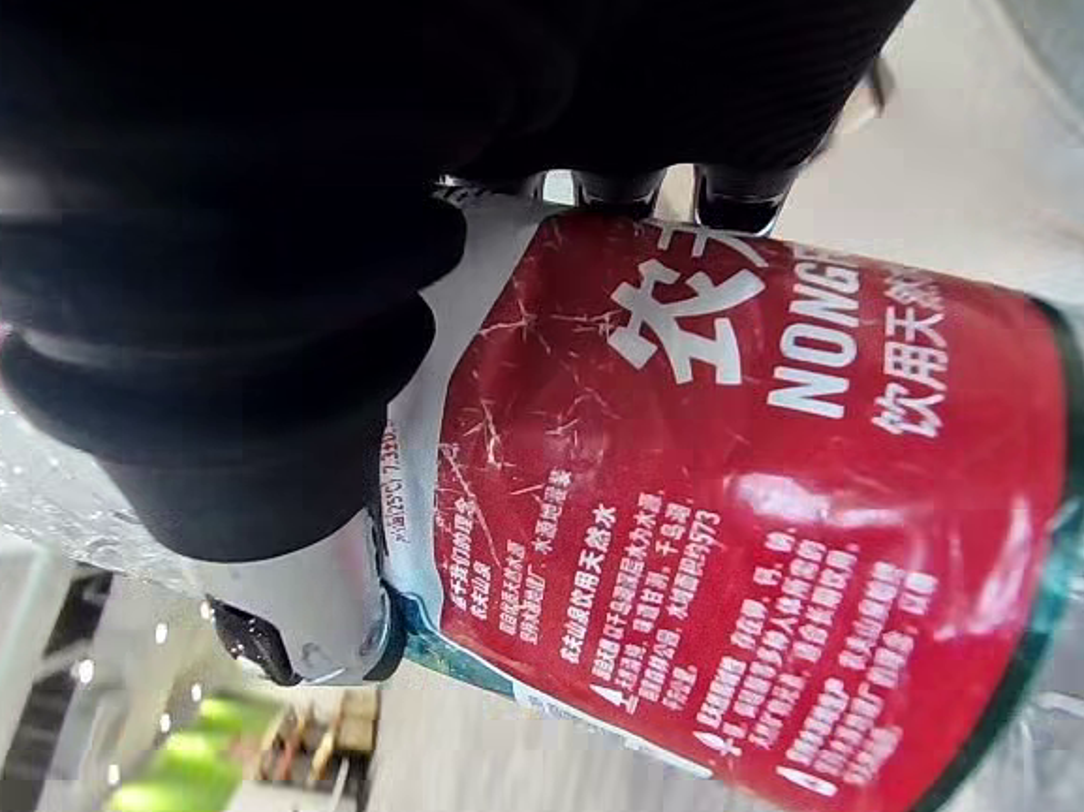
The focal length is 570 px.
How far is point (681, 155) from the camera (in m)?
0.076
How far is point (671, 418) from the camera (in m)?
0.070
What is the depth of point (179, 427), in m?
0.049
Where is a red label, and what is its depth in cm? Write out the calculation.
Location: (754, 474)
Endpoints: (441, 445), (1038, 589)
Span in the image = √((1038 - 441)² + (589 - 445)²) = 614 px
True span ≈ 7.4 cm
Depth = focal length · true span / span in the image = 570 · 7.4 / 614 = 6.9 cm
